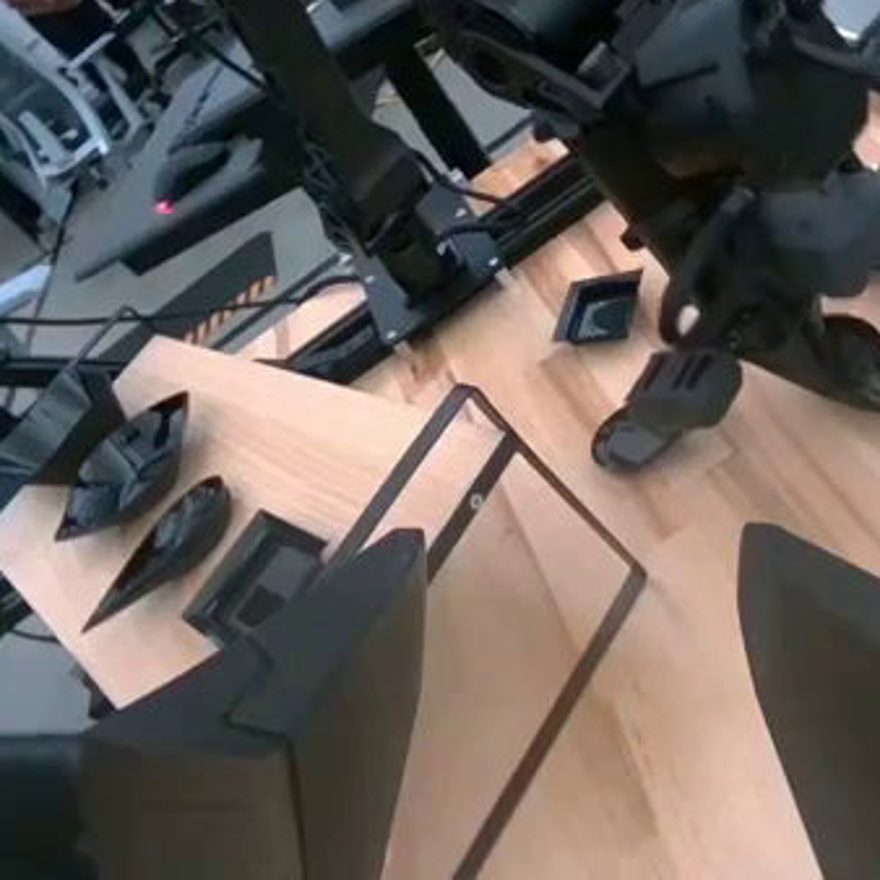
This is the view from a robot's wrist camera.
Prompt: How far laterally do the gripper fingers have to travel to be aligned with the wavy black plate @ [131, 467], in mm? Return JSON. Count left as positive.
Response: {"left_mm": 232}

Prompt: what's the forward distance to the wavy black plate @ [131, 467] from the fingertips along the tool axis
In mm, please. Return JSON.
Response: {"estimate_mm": 355}

